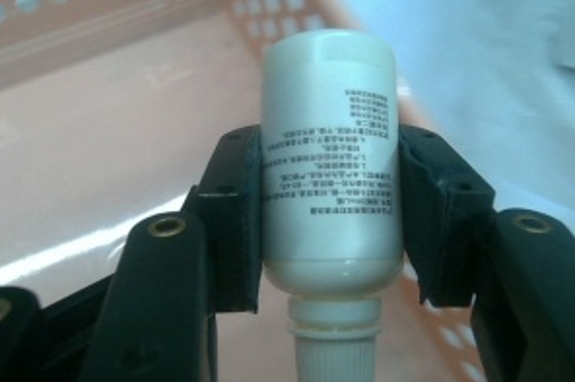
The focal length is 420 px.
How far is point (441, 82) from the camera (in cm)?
22.7
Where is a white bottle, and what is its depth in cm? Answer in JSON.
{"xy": [331, 214], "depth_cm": 9.1}
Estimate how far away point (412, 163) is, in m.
0.10
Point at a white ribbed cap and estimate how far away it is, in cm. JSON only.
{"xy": [335, 326], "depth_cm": 9.1}
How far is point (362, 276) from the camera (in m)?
0.09
